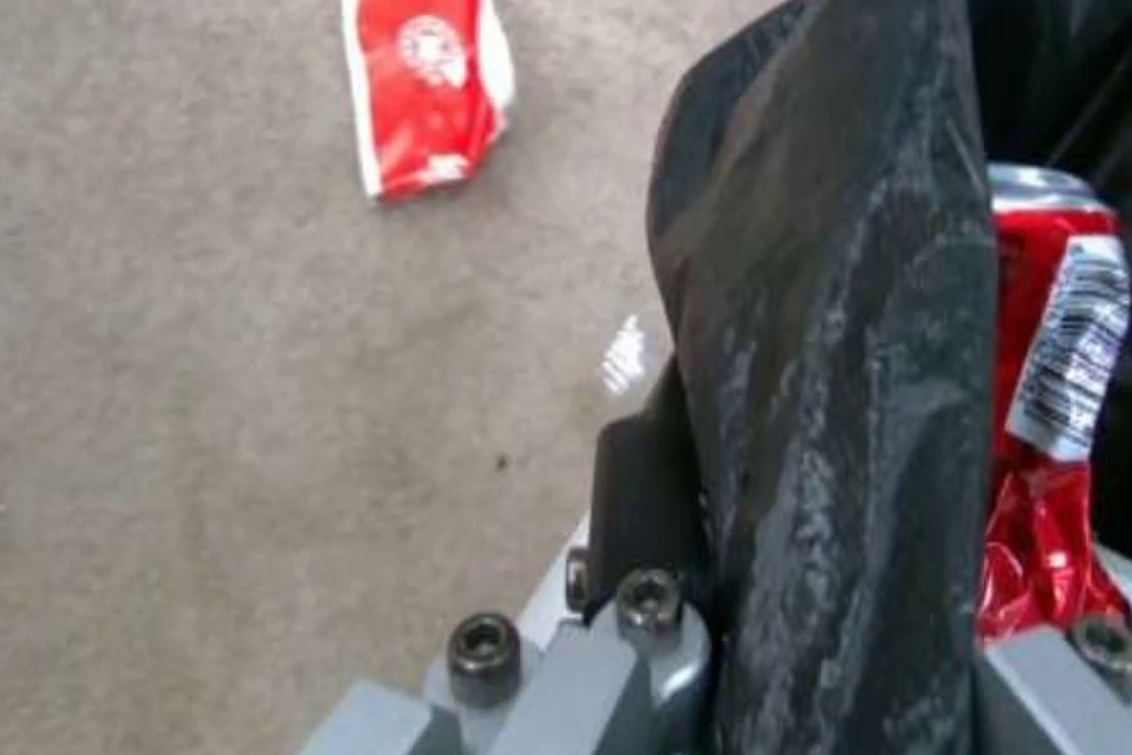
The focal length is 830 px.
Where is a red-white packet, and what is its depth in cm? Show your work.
Location: (427, 53)
Opposite edges: (346, 64), (508, 44)
Size in the image = √((508 - 346)² + (64 - 44)²) = 163 px
True size ≈ 9.8 cm
Depth = focal length · true size / size in the image = 830 · 9.8 / 163 = 49.9 cm
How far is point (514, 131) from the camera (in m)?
0.559
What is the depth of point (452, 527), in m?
0.433
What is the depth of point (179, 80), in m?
0.454
